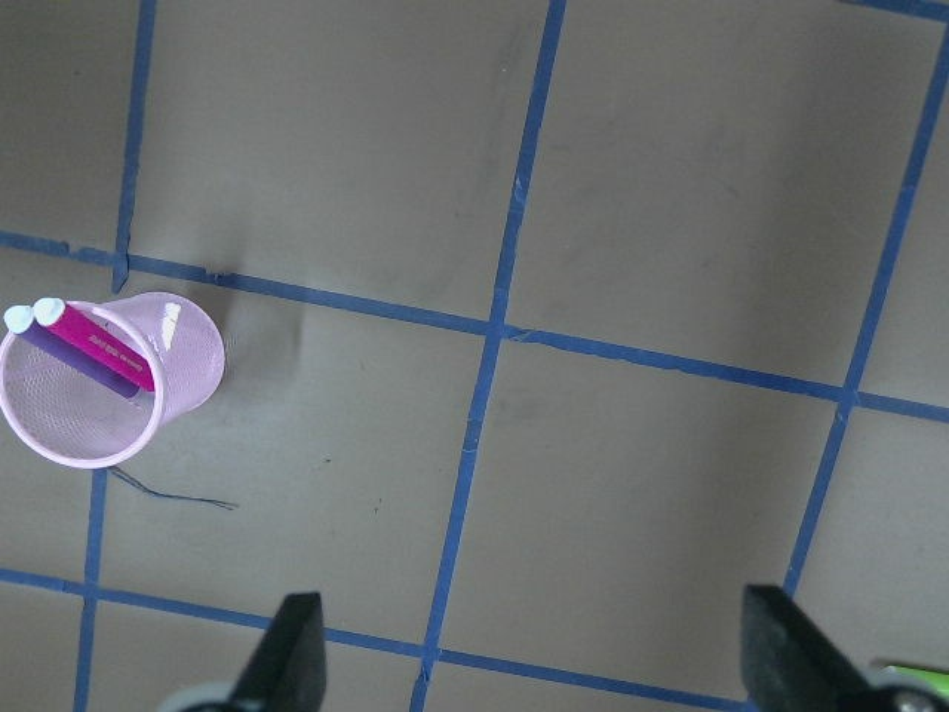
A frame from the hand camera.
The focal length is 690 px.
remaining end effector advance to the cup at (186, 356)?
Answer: 24.5 centimetres.
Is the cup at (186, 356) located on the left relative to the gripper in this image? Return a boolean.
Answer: True
